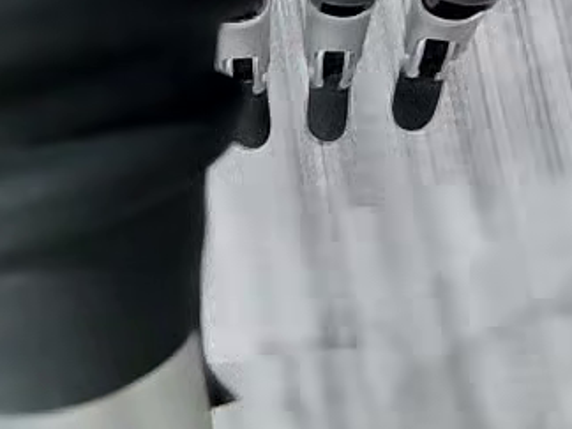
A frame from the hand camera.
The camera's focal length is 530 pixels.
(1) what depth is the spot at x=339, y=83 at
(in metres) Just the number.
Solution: 0.168
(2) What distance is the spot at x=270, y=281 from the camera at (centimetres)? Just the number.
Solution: 63.8
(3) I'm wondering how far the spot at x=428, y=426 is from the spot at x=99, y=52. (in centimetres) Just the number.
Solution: 61.9
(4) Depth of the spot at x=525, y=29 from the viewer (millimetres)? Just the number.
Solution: 577
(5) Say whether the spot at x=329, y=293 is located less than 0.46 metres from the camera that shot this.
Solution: no
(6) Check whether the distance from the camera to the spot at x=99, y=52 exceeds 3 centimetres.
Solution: yes
